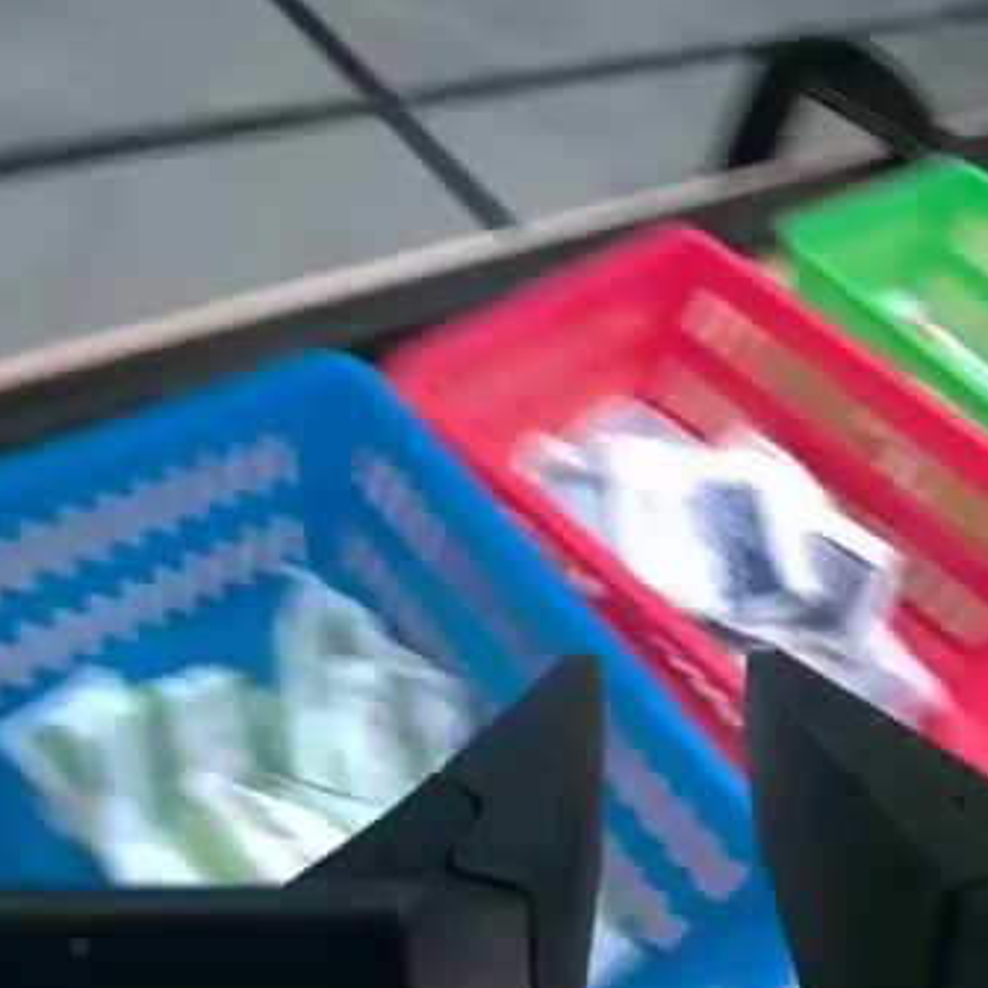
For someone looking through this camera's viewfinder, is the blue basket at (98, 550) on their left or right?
left

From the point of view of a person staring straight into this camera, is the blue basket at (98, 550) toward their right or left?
right

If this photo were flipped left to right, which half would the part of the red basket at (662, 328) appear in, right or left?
left

